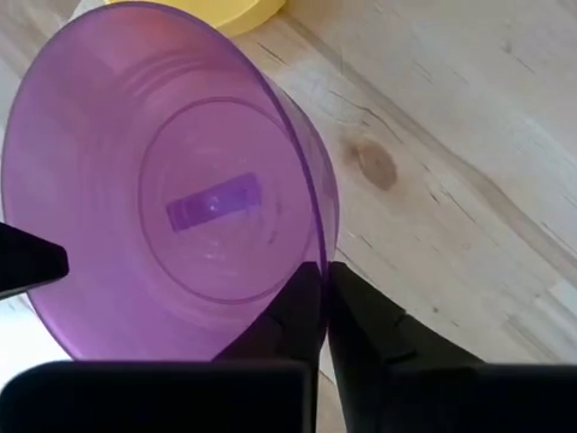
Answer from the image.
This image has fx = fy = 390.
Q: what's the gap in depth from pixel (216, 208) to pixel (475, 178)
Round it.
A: It's 6 centimetres deeper.
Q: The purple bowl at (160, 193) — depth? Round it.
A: 15 centimetres or so.
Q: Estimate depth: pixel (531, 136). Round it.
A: Depth: 19 centimetres.
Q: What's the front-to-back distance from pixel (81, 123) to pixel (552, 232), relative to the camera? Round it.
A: by 6 centimetres
